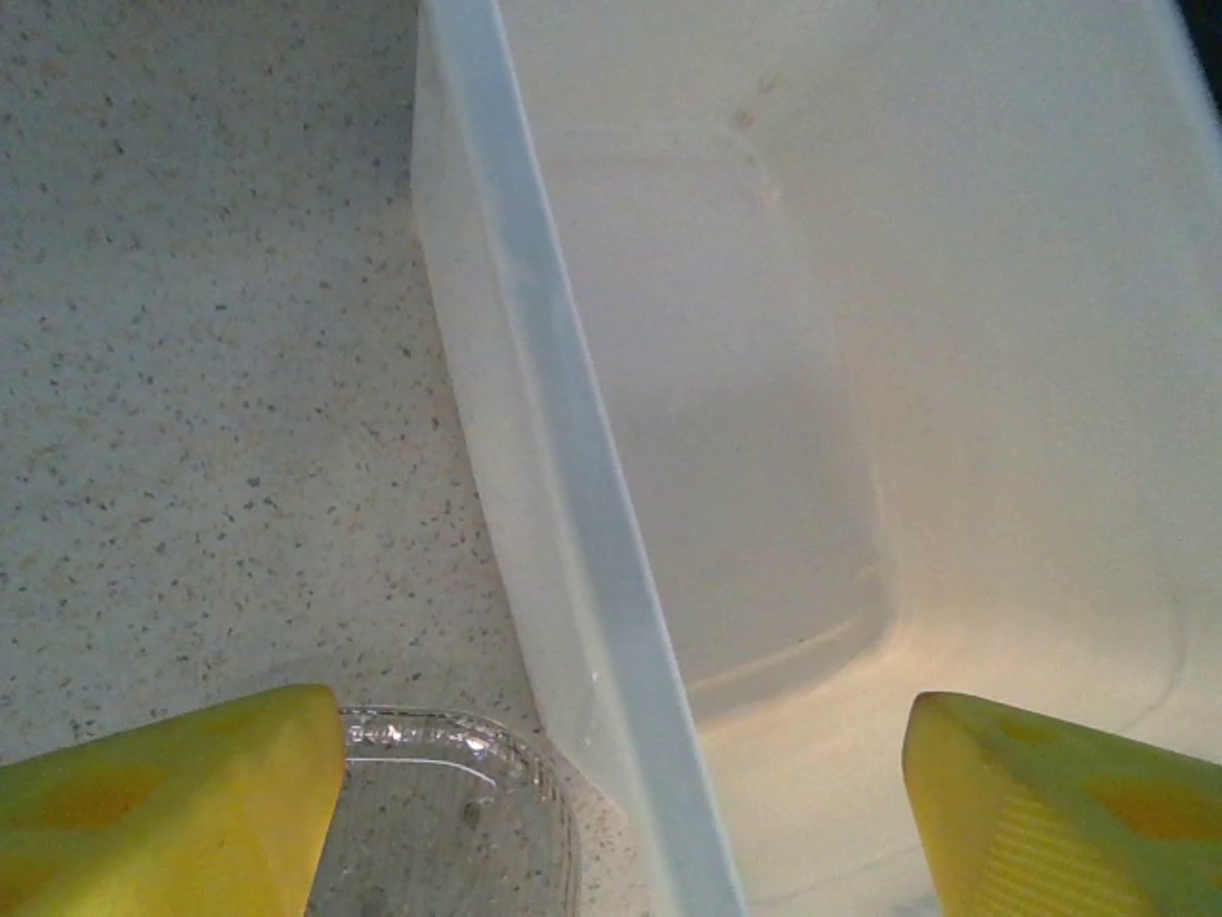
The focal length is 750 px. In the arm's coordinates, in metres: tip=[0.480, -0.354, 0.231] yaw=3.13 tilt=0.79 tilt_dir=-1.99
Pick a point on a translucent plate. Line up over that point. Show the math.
Translucent plate: at (451, 822)
Where the gripper would land: (417, 667)
Offset right in the image ≈ 0.017 m
Offset up in the image ≈ -0.057 m
Image right, in the arm's axes = (cos(yaw), sin(yaw)) = (cos(3.13), sin(3.13)) = (-1.000, 0.012)
Image up, in the arm's axes = (-sin(yaw), cos(yaw)) = (-0.012, -1.000)
Move = offset right × image right + offset up × image up = 0.017 × (-1.000, 0.012) + (-0.057) × (-0.012, -1.000) = (-0.016, 0.057) m
New position = tip + move = (0.480, -0.354) + (-0.016, 0.057) = (0.464, -0.297) m
Distance to move = √((-0.016)² + 0.057²) = 0.059 m
Lined up already (within 0.02 m)? 0.059 ≥ 0.02, so no
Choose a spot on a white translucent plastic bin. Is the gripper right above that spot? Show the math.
White translucent plastic bin: at (863, 358)
Where the gripper would land: (417, 667)
Offset right in the image ≈ 0.191 m
Offset up in the image ≈ 0.140 m
Image right, in the arm's axes = (cos(yaw), sin(yaw)) = (cos(3.13), sin(3.13)) = (-1.000, 0.012)
Image up, in the arm's axes = (-sin(yaw), cos(yaw)) = (-0.012, -1.000)
Move = offset right × image right + offset up × image up = 0.191 × (-1.000, 0.012) + 0.140 × (-0.012, -1.000) = (-0.193, -0.138) m
New position = tip + move = (0.480, -0.354) + (-0.193, -0.138) = (0.287, -0.492) m
Distance to move = √((-0.193)² + (-0.138)²) = 0.237 m
Lined up (within 0.02 m)? 0.237 ≥ 0.02, so no
